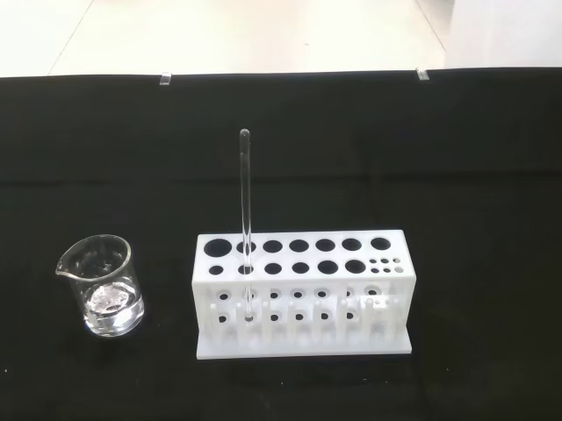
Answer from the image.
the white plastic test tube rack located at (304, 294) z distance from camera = 56.6 centimeters
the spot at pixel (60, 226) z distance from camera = 72.9 centimeters
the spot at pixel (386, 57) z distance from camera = 257.5 centimeters
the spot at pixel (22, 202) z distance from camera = 76.6 centimeters
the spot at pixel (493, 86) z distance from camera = 101.6 centimeters
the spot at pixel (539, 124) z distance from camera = 91.8 centimeters
